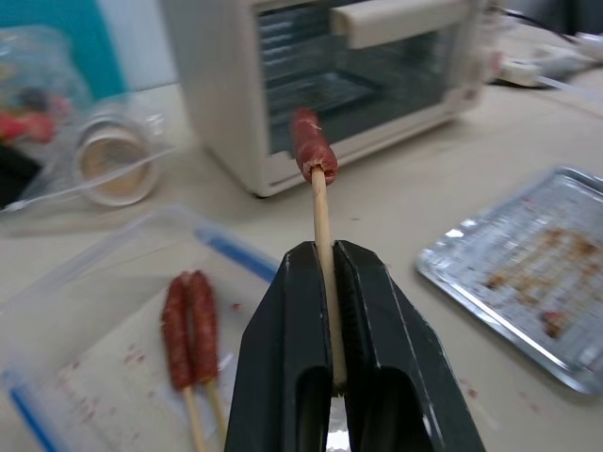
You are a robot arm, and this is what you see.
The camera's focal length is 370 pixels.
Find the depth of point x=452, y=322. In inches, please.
Approx. 10.6 in
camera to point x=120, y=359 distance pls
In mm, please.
Approx. 253 mm
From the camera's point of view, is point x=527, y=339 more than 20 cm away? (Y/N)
Y
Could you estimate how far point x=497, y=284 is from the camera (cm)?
Approx. 29.3 cm
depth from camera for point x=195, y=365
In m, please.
Approx. 0.239 m
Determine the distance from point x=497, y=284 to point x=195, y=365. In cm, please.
Approx. 23.6 cm
